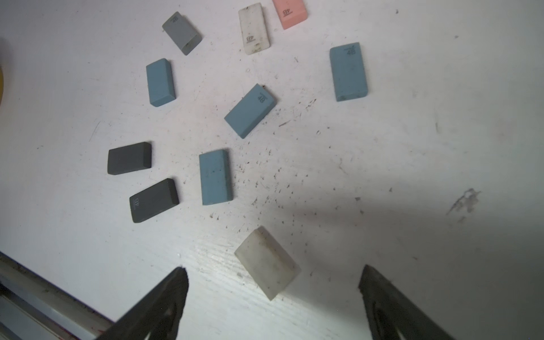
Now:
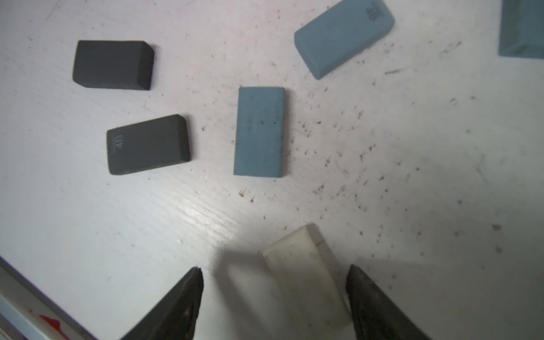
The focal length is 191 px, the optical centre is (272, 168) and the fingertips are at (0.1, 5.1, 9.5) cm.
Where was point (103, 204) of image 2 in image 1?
[131, 243]
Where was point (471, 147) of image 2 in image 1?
[333, 155]
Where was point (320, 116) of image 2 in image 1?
[248, 159]
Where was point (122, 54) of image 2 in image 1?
[133, 152]
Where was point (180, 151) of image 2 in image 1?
[171, 199]
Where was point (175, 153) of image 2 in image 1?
[169, 201]
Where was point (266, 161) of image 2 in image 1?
[219, 193]
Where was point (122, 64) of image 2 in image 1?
[134, 157]
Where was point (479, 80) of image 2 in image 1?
[329, 117]
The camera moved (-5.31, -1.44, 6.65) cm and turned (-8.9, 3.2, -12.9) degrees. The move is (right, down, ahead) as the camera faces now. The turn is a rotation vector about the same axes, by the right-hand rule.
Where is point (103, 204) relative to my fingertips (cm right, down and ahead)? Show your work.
Match in image 1: (131, 243)
Lens distortion: small, but non-square pixels can throw off triangulation
Depth by eye ≈ 11.7 cm
Right of the camera = (x - centre x) · depth / focal length = (103 - 272) · 11.7 / 191 = -10.4 cm
Down from the camera = (y - centre y) · depth / focal length = (204 - 168) · 11.7 / 191 = 2.2 cm
Offset = (right, down, depth) - fingertips = (-10.4, 2.2, 11.7) - (0.1, 5.1, 9.5) = (-10.5, -2.9, 2.2) cm
Would the fingertips close on that exact spot? no
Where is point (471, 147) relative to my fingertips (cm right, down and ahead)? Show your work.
Match in image 1: (333, 155)
Lens distortion: small
With the camera's turn undone = (333, 155) rotated by (8.9, -3.2, 12.9) degrees = (327, 138)
Shift in x = 327 - 471 = -144 px
Pixels from centre = 327 - 272 = 55 px
Depth = (focal length · move right - pixels from centre · move ahead) / shift = (191 · (-5.31) - 55 · 6.65) / (-144) = (-1014.21 - 365.75) / (-144) = -1379.96 / (-144) = 9.6 cm
Right of the camera = (x - centre x) · depth / focal length = (471 - 272) · 9.6 / 191 = 10.0 cm
Down from the camera = (y - centre y) · depth / focal length = (147 - 168) · 9.6 / 191 = -1.1 cm
Offset = (right, down, depth) - fingertips = (10.0, -1.1, 9.6) - (0.1, 5.1, 9.5) = (9.9, -6.2, 0.1) cm
Would the fingertips close on that exact spot? no
